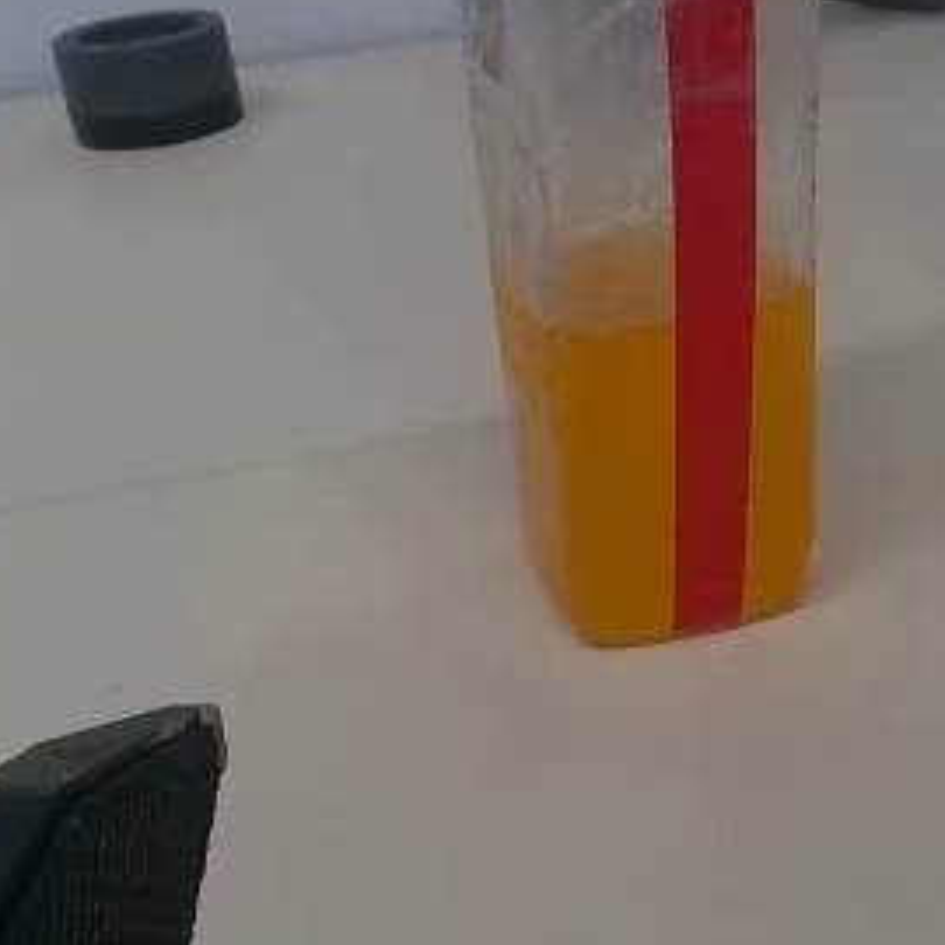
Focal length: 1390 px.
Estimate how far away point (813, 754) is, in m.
0.198
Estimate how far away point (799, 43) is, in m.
0.179
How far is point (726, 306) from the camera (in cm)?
19.3
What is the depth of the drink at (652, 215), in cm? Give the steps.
True size: about 4.7 cm
Opposite edges: (484, 215), (813, 215)
Apparent size = 813 - 484 = 329 px
Distance = focal length * true size / apparent size = 1390 * 4.7 / 329 = 19.9 cm
